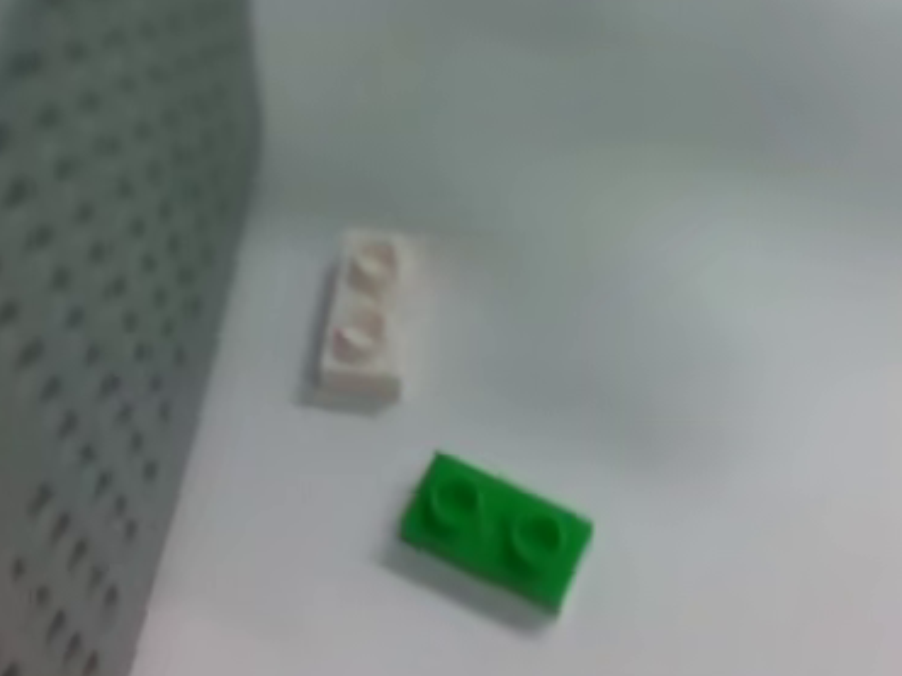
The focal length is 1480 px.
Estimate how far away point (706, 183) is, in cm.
30.9
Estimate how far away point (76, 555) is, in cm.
20.6
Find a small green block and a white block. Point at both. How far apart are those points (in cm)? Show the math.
Small green block: pixel (477, 521), depth ≈ 25.9 cm
White block: pixel (358, 361), depth ≈ 27.7 cm
Difference in the image plane ≈ 3.3 cm
Depth difference = 27.7 - 25.9 = 1.8 cm
Distance = √(difference in the image plane² + depth difference²) = √(3.3² + 1.8²) = 3.8 cm
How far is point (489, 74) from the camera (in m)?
0.326
